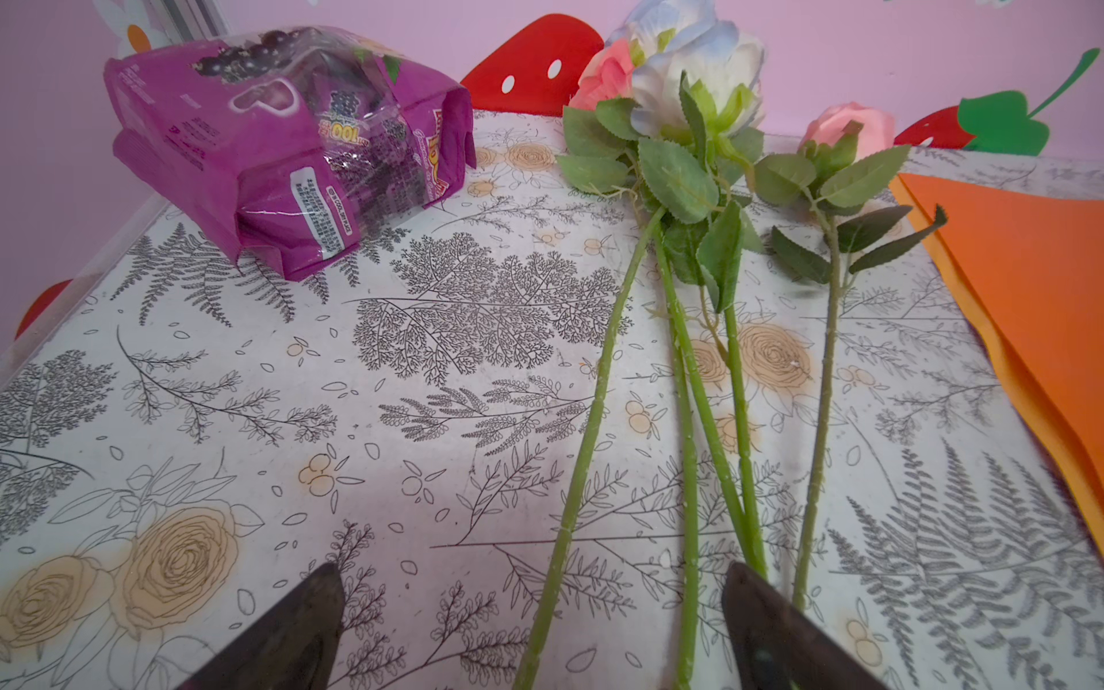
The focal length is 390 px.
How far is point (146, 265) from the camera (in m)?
0.22
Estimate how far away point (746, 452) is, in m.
0.17
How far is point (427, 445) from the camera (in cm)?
16.9
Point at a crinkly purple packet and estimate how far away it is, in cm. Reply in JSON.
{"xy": [296, 135], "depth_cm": 18.9}
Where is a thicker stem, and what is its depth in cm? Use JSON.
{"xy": [730, 312], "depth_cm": 20.2}
